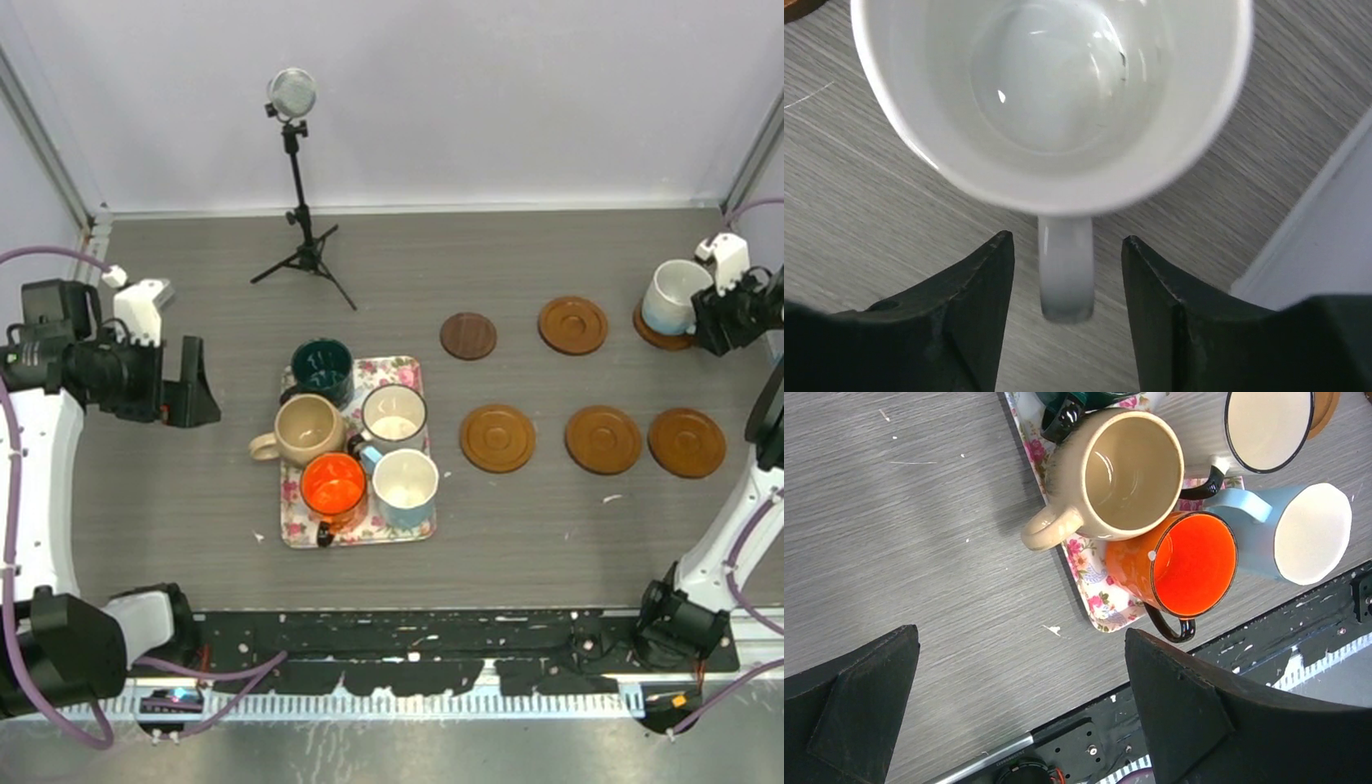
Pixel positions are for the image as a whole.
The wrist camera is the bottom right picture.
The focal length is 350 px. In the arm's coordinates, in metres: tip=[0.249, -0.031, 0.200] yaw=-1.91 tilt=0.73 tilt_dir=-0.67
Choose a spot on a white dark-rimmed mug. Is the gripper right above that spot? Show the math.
White dark-rimmed mug: at (1270, 429)
Where the gripper would land: (967, 571)
Error right in the picture ≈ 0.235 m
Error up in the picture ≈ 0.118 m
Picture right, in the arm's axes = (cos(yaw), sin(yaw)) = (cos(-1.91), sin(-1.91)) = (-0.333, -0.943)
Picture up, in the arm's axes = (-sin(yaw), cos(yaw)) = (0.943, -0.333)
Move = error right * picture right + error up * picture up = 0.235 * (-0.333, -0.943) + 0.118 * (0.943, -0.333) = (0.033, -0.261) m
Target = tip + move = (0.249, -0.031) + (0.033, -0.261) = (0.282, -0.292) m
Length of the move = sqrt(0.033^2 + (-0.261)^2) = 0.263 m
Lined up (within 0.02 m)? 0.263 >= 0.02, so no
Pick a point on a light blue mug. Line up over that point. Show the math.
Light blue mug: at (1293, 532)
Where the gripper would land: (967, 571)
Error right in the picture ≈ 0.249 m
Error up in the picture ≈ 0.036 m
Picture right, in the arm's axes = (cos(yaw), sin(yaw)) = (cos(-1.91), sin(-1.91)) = (-0.333, -0.943)
Picture up, in the arm's axes = (-sin(yaw), cos(yaw)) = (0.943, -0.333)
Move = error right * picture right + error up * picture up = 0.249 * (-0.333, -0.943) + 0.036 * (0.943, -0.333) = (-0.049, -0.247) m
Target = tip + move = (0.249, -0.031) + (-0.049, -0.247) = (0.200, -0.278) m
Length of the move = sqrt((-0.049)^2 + (-0.247)^2) = 0.252 m
Lined up before moving (within 0.02 m)? 0.252 >= 0.02, so no
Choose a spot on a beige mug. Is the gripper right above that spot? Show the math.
Beige mug: at (1113, 474)
Where the gripper would land: (967, 571)
Error right in the picture ≈ 0.133 m
Error up in the picture ≈ 0.088 m
Picture right, in the arm's axes = (cos(yaw), sin(yaw)) = (cos(-1.91), sin(-1.91)) = (-0.333, -0.943)
Picture up, in the arm's axes = (-sin(yaw), cos(yaw)) = (0.943, -0.333)
Move = error right * picture right + error up * picture up = 0.133 * (-0.333, -0.943) + 0.088 * (0.943, -0.333) = (0.039, -0.155) m
Target = tip + move = (0.249, -0.031) + (0.039, -0.155) = (0.288, -0.186) m
Length of the move = sqrt(0.039^2 + (-0.155)^2) = 0.160 m
Lined up (within 0.02 m)? 0.160 >= 0.02, so no
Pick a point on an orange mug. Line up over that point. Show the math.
Orange mug: at (1178, 565)
Where the gripper would land: (967, 571)
Error right in the picture ≈ 0.206 m
Error up in the picture ≈ 0.002 m
Picture right, in the arm's axes = (cos(yaw), sin(yaw)) = (cos(-1.91), sin(-1.91)) = (-0.333, -0.943)
Picture up, in the arm's axes = (-sin(yaw), cos(yaw)) = (0.943, -0.333)
Move = error right * picture right + error up * picture up = 0.206 * (-0.333, -0.943) + 0.002 * (0.943, -0.333) = (-0.067, -0.195) m
Target = tip + move = (0.249, -0.031) + (-0.067, -0.195) = (0.182, -0.226) m
Length of the move = sqrt((-0.067)^2 + (-0.195)^2) = 0.206 m
Lined up before moving (within 0.02 m)? 0.206 >= 0.02, so no
